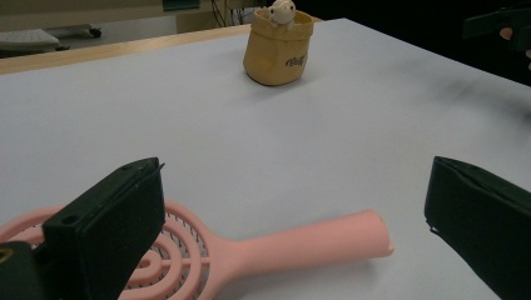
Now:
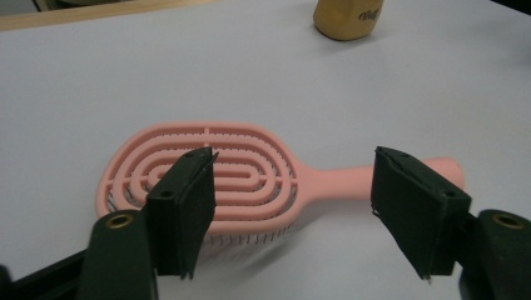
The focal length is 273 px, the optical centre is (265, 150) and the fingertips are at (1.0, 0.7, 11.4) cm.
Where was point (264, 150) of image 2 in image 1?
[170, 226]
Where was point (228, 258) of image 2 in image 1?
out of view
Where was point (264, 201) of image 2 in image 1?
[166, 295]
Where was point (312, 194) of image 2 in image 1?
[228, 273]
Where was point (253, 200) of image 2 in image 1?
[150, 297]
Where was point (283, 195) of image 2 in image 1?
[190, 282]
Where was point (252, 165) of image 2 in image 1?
[154, 247]
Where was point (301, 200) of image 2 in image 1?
[212, 284]
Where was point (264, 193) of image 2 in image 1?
[166, 284]
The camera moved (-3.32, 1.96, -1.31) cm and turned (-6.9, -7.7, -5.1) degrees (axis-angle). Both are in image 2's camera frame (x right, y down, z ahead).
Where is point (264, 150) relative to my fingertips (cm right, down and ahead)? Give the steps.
In image 1: (170, 226)
Lens distortion: small
With the camera's turn undone = (170, 226) rotated by (6.9, 7.7, 5.1) degrees = (207, 183)
Disparity in x = 207 - 264 = -57 px
Pixels from centre = 207 - 265 = -58 px
Depth = (focal length * move right - pixels from centre * move ahead) / disparity = (273 * (-3.32) - (-58) * (-1.31)) / (-57) = (-906.36 - 75.98) / (-57) = -982.34 / (-57) = 17.2 cm
Right of the camera = (x - centre x) * depth / focal length = (264 - 265) * 17.2 / 273 = -0.1 cm
Down from the camera = (y - centre y) * depth / focal length = (150 - 150) * 17.2 / 273 = 0.0 cm
Offset = (right, down, depth) - fingertips = (-0.1, 0.0, 17.2) - (1.0, 0.7, 11.4) = (-1.1, -0.7, 5.8) cm
Between the fingers? no
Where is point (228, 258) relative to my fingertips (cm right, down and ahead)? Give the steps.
In image 1: out of view, so can't triangulate
Depth by eye ~ 15.6 cm
Right of the camera = (x - centre x) * depth / focal length = (228 - 265) * 15.6 / 273 = -2.1 cm
Down from the camera = (y - centre y) * depth / focal length = (258 - 150) * 15.6 / 273 = 6.2 cm
Offset = (right, down, depth) - fingertips = (-2.1, 6.2, 15.6) - (1.0, 0.7, 11.4) = (-3.1, 5.5, 4.2) cm
Between the fingers? no
